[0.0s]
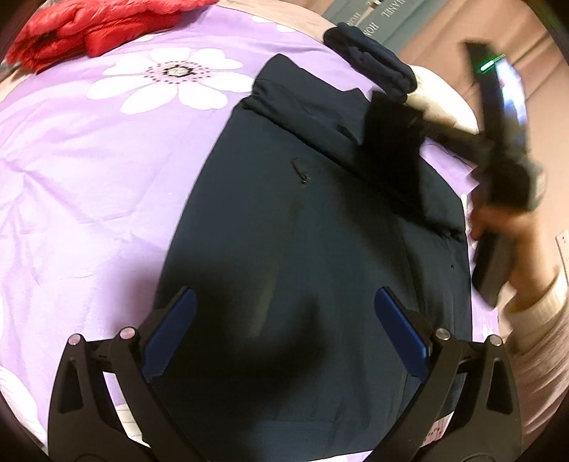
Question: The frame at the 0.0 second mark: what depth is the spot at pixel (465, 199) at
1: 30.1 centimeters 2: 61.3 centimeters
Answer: 2

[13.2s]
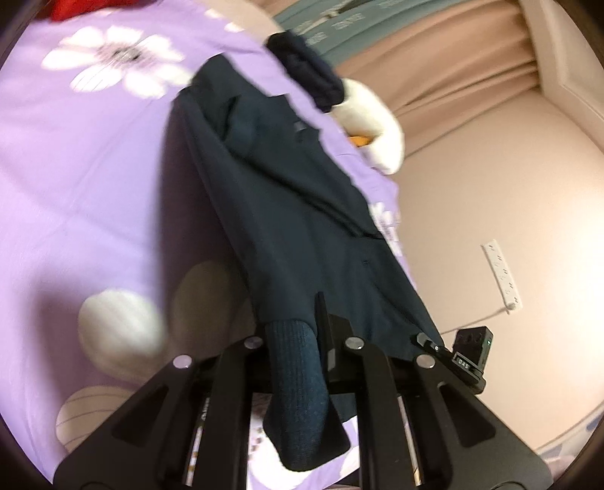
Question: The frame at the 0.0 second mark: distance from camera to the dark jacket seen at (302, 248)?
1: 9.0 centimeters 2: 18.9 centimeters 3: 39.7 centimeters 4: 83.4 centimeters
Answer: 2

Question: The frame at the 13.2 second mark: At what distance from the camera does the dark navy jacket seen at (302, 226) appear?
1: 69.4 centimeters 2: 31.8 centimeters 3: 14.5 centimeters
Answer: 2

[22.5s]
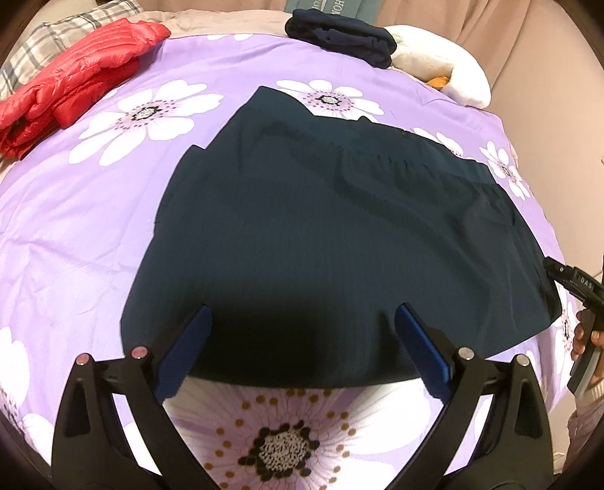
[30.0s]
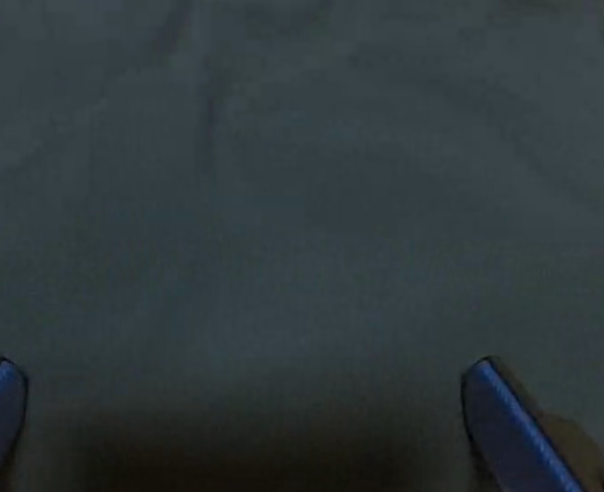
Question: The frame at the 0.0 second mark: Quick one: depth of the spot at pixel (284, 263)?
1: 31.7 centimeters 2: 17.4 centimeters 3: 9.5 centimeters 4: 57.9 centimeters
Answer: 2

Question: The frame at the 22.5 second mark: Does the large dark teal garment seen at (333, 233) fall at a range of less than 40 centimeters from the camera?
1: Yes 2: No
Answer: 1

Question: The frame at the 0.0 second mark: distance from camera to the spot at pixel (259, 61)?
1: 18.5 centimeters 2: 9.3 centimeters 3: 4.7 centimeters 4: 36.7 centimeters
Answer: 4

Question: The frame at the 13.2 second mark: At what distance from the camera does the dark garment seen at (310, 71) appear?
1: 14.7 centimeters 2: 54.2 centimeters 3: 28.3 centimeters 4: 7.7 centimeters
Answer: 2

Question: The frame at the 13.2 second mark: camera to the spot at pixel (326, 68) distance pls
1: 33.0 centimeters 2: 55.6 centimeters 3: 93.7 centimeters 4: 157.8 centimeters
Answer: 2

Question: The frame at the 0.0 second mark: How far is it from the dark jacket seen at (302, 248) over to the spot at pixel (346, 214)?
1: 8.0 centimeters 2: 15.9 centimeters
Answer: 1

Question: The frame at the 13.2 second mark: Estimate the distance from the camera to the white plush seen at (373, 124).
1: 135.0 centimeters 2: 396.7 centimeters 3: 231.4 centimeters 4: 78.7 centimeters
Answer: 4

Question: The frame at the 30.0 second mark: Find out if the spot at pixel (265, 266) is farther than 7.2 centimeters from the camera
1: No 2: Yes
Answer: 2

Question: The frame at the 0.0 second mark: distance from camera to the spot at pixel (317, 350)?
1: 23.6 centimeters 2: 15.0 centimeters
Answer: 2

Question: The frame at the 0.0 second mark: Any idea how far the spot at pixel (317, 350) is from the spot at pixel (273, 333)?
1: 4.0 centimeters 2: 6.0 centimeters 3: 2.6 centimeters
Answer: 1

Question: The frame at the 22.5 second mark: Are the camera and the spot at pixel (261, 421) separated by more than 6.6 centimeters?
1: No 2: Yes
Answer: 2

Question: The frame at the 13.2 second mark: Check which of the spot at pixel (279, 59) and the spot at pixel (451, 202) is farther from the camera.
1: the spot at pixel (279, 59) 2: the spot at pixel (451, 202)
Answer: 2

